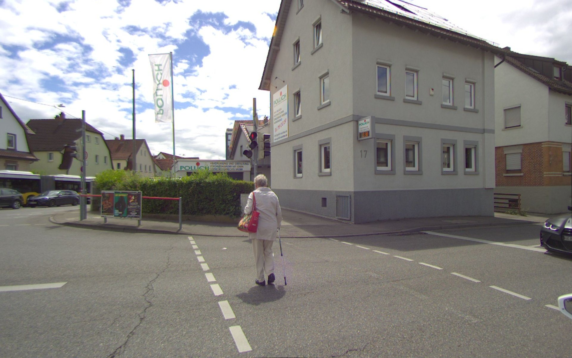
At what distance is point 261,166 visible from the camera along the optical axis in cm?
2539

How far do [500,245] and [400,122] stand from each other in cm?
678

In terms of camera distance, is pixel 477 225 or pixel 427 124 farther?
pixel 427 124

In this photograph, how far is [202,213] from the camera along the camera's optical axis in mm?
11181

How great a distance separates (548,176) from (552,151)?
1591 millimetres

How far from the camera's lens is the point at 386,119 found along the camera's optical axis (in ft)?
41.5

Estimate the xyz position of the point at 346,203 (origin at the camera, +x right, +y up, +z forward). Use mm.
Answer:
(2394, -867, 11933)

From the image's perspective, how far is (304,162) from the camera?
15.5 meters

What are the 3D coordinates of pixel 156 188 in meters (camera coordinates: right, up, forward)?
(-5.16, -0.28, 11.52)

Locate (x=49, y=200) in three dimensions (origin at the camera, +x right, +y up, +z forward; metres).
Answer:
(-19.90, -1.53, 24.49)

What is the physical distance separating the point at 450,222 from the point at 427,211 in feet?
6.33

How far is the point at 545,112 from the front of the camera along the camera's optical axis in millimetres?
18199

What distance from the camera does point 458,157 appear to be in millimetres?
14728

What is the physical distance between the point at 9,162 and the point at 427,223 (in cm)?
3951

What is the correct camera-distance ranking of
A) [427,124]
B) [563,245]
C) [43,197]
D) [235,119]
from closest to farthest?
[563,245], [427,124], [43,197], [235,119]

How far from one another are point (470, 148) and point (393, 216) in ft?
21.0

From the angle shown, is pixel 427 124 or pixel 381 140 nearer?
pixel 381 140

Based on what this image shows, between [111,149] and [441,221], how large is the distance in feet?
193

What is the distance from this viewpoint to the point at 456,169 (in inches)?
576

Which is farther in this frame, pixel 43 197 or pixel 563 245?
pixel 43 197

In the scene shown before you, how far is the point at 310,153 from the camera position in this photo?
1482 cm

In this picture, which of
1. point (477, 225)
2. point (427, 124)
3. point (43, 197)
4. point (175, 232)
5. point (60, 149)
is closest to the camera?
point (175, 232)

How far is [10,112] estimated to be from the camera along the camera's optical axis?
3048cm
